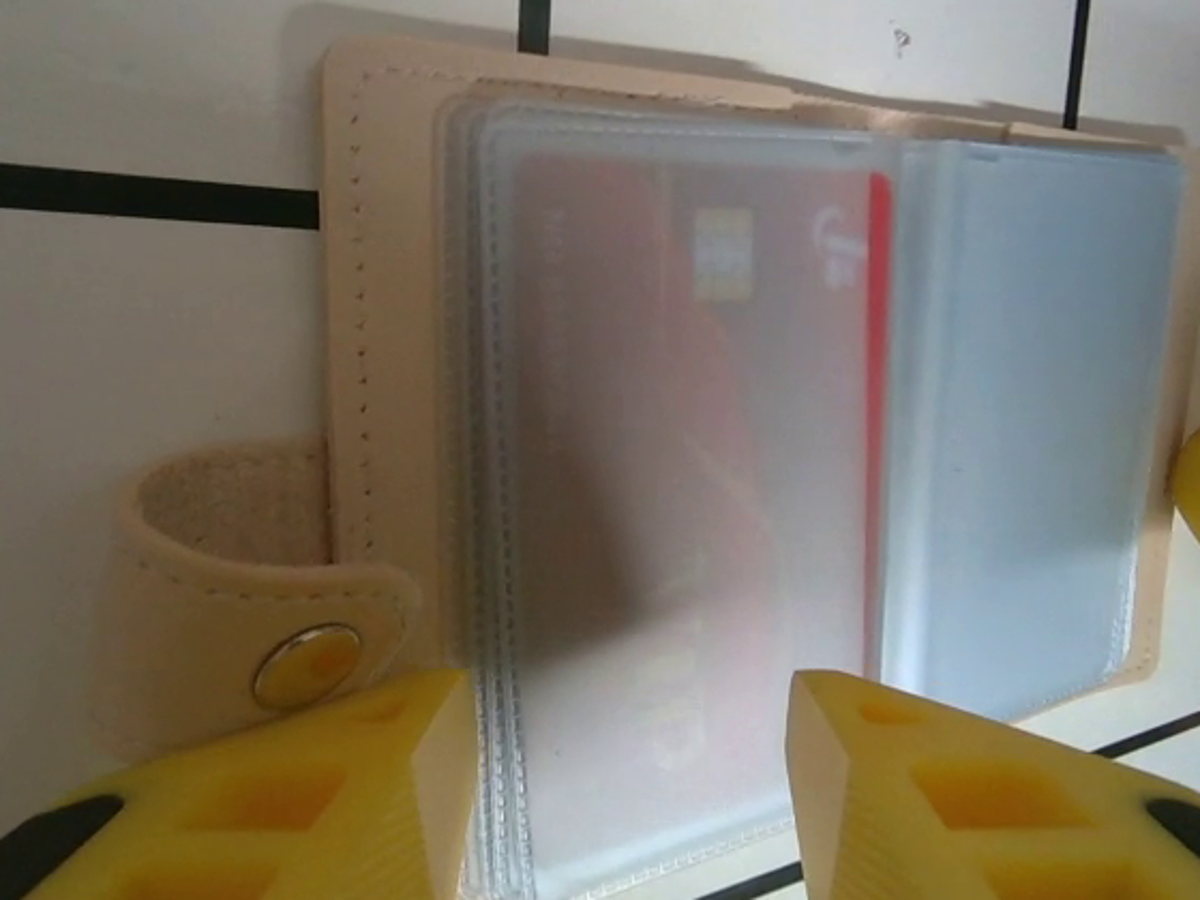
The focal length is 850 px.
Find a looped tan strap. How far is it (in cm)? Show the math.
Position in the image: (230, 628)
Opposite edges: (191, 455), (274, 714)
Apparent size = √((274 - 191)² + (714 - 455)²) = 272 px
Physical size ≈ 2.7 cm
Distance = focal length × physical size / apparent size = 850 × 2.7 / 272 = 8.4 cm
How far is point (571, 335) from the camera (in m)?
0.097
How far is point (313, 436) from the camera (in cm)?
9.1
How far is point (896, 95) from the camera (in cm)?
12.5
